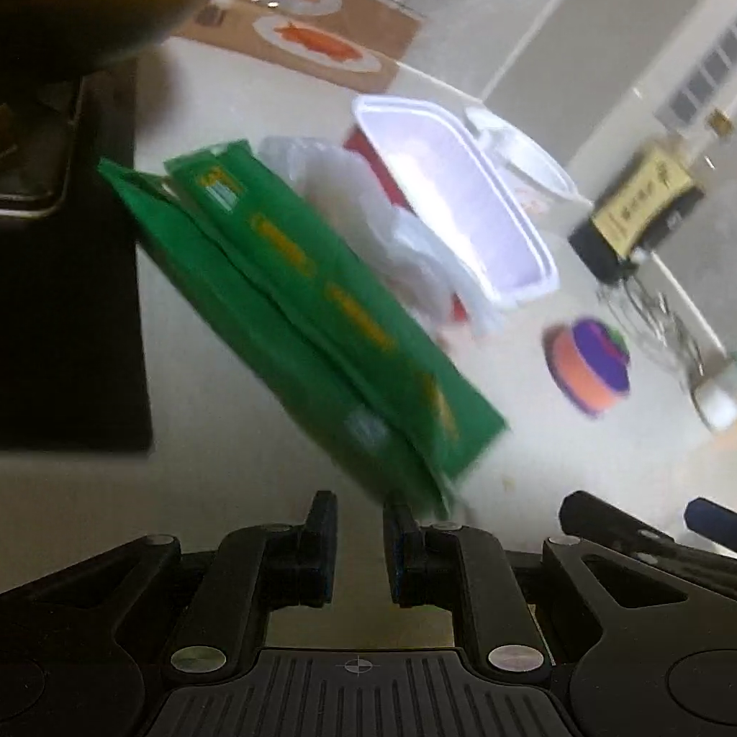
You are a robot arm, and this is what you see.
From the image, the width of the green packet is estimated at 76 mm.
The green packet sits 274 mm from the camera.
